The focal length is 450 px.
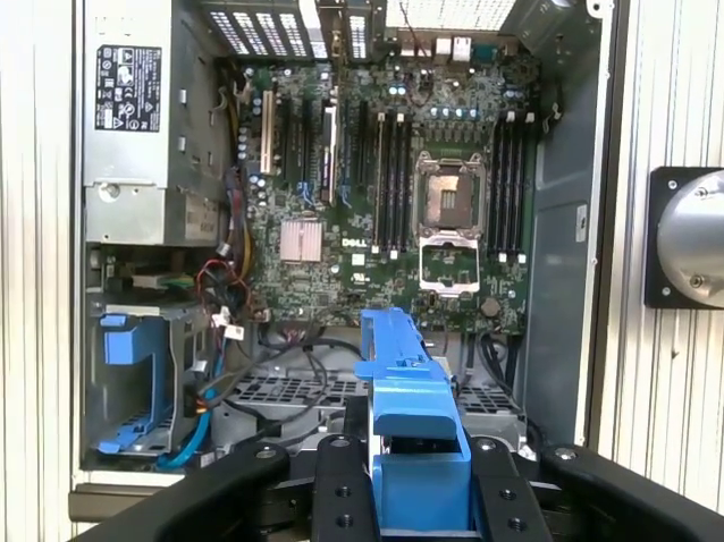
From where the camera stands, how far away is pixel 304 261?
1.627 feet

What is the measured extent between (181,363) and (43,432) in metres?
0.114

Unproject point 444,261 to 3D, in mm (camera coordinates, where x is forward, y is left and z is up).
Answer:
(498, -91, 11)

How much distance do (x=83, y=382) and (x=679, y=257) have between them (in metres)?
0.599

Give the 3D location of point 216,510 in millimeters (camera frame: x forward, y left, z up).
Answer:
(91, 30, -50)

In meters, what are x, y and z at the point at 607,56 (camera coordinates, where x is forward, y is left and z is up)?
(0.347, -0.190, 0.167)

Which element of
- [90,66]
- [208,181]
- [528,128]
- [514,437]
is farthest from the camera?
[528,128]

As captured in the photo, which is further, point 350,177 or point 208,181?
point 350,177

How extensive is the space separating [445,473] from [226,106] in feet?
1.447

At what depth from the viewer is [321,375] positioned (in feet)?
1.668

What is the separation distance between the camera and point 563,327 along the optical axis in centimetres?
39.7

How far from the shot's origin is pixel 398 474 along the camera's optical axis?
3.94 inches

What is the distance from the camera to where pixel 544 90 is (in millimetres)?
476

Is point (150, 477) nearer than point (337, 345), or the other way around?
point (150, 477)

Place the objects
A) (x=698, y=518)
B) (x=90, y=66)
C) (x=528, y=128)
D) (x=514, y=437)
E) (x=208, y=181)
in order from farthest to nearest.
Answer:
(x=528, y=128)
(x=208, y=181)
(x=514, y=437)
(x=90, y=66)
(x=698, y=518)

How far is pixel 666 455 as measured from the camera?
527 mm

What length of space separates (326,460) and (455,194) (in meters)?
0.424

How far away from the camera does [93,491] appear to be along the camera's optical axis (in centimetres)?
34.9

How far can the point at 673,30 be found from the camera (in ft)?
1.654

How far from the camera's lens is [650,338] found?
52.7 cm

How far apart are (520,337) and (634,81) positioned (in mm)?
320

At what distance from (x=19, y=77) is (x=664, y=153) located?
0.745 meters

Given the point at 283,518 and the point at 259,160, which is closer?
the point at 283,518
